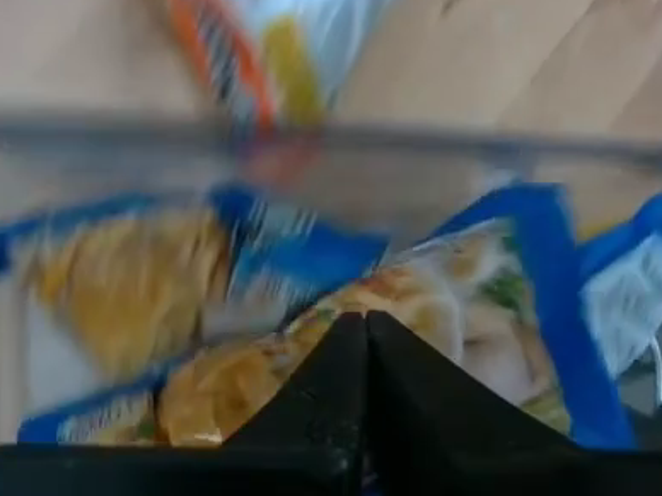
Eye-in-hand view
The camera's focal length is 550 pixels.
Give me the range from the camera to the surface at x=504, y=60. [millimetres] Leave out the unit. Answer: 247
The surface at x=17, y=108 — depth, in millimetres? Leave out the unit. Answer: 180
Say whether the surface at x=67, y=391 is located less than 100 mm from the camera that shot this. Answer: no
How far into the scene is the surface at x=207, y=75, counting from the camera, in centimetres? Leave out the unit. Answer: 19.6
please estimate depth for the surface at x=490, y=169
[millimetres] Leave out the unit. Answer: 249
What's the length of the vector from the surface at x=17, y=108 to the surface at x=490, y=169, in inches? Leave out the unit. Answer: 7.5
